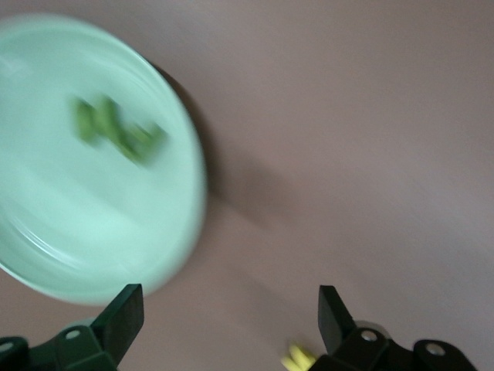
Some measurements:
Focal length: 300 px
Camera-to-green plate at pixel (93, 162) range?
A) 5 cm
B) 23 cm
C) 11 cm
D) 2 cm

B

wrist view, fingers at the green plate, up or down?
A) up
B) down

A

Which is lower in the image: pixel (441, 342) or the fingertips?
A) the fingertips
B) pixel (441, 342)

B

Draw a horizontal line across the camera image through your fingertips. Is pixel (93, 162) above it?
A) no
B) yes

B

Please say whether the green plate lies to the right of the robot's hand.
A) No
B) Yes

A

